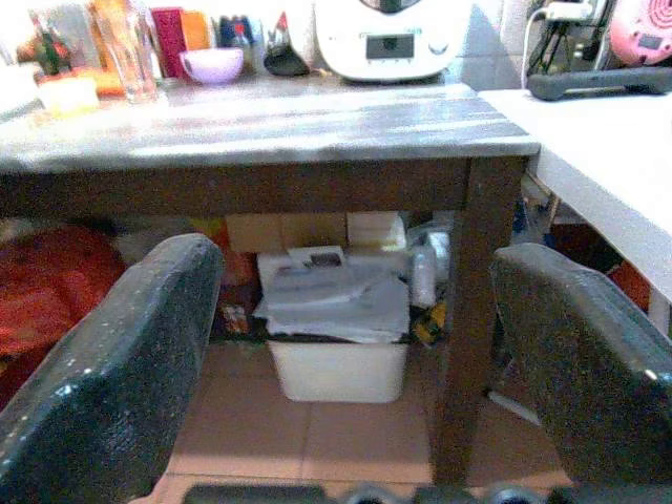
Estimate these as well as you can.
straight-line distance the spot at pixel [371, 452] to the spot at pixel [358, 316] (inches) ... 11.4
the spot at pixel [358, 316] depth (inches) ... 35.9
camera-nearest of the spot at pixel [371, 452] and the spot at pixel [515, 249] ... spot at pixel [515, 249]
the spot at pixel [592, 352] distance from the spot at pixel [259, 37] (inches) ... 43.6
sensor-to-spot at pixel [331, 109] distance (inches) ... 25.4
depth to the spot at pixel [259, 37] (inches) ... 40.2
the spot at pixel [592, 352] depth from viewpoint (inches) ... 2.6
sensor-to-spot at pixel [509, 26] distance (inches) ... 40.3
